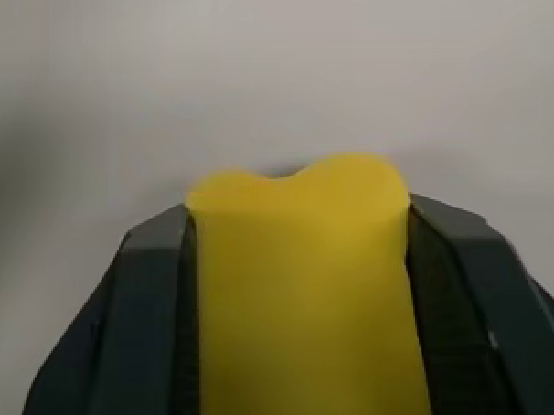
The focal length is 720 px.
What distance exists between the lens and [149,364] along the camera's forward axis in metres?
0.066

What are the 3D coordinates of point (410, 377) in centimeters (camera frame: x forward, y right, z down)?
(8.9, 1.6, 2.0)

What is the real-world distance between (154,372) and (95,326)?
0.010 metres

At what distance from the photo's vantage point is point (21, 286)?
108mm

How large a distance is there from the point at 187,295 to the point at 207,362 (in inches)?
0.58

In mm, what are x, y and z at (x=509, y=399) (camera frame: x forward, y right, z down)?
(66, 20, 17)

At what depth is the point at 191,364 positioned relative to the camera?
75 mm

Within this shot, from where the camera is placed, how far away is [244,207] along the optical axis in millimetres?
96

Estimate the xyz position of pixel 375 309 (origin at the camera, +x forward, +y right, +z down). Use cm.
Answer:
(9.1, 1.2, 1.3)

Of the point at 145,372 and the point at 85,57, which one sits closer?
the point at 145,372

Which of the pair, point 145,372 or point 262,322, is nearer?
point 145,372

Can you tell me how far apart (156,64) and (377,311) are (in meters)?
0.055

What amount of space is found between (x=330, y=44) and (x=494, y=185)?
0.112ft

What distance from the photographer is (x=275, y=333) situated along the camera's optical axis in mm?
92

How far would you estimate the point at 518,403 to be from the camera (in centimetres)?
6.6

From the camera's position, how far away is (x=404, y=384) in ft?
0.291

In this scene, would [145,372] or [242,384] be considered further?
[242,384]

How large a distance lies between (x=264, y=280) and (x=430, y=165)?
3.6 centimetres

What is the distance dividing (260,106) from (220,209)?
0.025 meters

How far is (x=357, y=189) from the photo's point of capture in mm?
98

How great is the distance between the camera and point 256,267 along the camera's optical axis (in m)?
0.093
